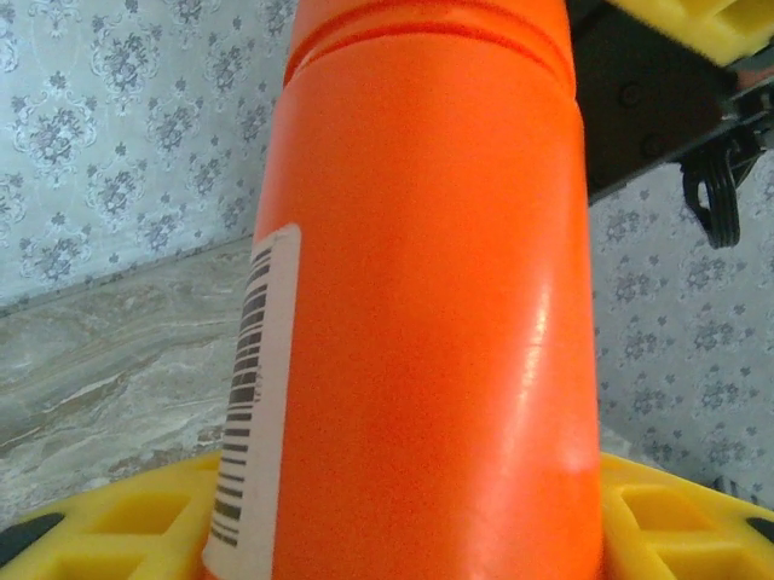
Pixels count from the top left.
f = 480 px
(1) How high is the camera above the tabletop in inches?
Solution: 14.8 inches
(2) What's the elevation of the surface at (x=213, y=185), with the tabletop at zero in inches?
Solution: 3.4 inches
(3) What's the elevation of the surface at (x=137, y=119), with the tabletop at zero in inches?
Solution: 6.9 inches
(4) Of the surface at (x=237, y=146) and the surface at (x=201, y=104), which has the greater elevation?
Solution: the surface at (x=201, y=104)
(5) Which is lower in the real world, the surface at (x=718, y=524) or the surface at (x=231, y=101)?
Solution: the surface at (x=231, y=101)
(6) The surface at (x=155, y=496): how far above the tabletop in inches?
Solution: 12.0 inches
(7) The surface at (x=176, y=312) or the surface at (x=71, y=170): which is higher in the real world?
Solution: the surface at (x=71, y=170)
